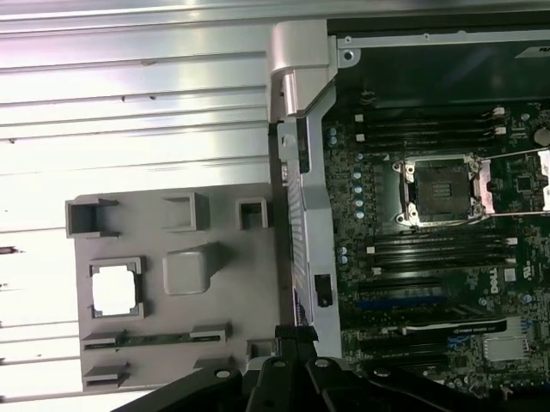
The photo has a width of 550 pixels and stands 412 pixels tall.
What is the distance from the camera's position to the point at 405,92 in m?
0.327

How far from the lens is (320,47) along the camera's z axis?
8.30 inches

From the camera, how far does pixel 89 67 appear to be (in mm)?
376

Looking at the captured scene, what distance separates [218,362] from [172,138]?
24.6 cm

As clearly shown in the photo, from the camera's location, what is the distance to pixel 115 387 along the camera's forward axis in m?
0.336

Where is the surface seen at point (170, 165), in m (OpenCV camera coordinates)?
(-0.115, -0.050, 0.374)

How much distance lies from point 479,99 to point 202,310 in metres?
0.370

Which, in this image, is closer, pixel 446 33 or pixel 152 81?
pixel 446 33

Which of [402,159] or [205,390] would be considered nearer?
[205,390]

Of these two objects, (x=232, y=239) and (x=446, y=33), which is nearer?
(x=446, y=33)

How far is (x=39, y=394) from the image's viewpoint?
0.364m

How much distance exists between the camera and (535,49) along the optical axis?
0.828ft

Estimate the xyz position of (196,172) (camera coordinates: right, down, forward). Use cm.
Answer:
(-8.6, -4.2, 37.5)

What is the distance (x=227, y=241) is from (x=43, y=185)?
8.38 inches

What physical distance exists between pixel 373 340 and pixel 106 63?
41.9 centimetres

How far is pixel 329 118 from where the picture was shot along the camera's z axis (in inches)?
14.28

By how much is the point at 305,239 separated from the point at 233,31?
0.936 feet

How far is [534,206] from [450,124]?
129 mm

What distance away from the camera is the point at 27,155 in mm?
372

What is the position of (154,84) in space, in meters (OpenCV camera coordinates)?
(-0.135, -0.141, 0.378)

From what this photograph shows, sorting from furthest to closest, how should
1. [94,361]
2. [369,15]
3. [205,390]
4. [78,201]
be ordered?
1. [369,15]
2. [94,361]
3. [78,201]
4. [205,390]

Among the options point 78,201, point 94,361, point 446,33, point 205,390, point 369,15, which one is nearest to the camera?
point 205,390

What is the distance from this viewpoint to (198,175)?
37.4cm
